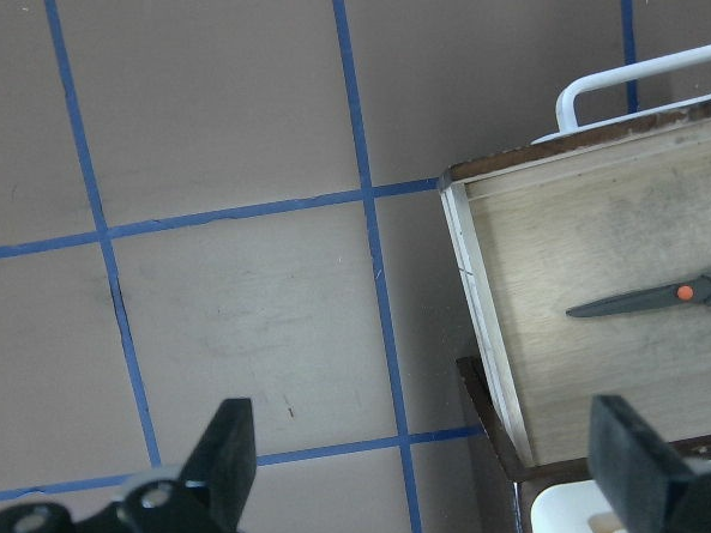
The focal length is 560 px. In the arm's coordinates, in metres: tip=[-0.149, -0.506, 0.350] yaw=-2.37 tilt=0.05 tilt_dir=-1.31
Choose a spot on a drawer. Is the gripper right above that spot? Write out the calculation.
Drawer: pixel (588, 376)
Where the gripper would land: (393, 248)
Gap right in the picture: about 0.133 m
Gap up in the picture: about -0.077 m
Picture right, in the arm's axes = (cos(yaw), sin(yaw)) = (cos(-2.37), sin(-2.37)) = (-0.717, -0.697)
Picture up, in the arm's axes = (-sin(yaw), cos(yaw)) = (0.697, -0.717)
Move = gap right * picture right + gap up * picture up = 0.133 * (-0.717, -0.697) + (-0.077) * (0.697, -0.717) = (-0.149, -0.037) m
New position = tip + move = (-0.149, -0.506) + (-0.149, -0.037) = (-0.298, -0.543) m
Distance to move = sqrt((-0.149)^2 + (-0.037)^2) = 0.154 m
Lined up (within 0.02 m)? 0.154 >= 0.02, so no
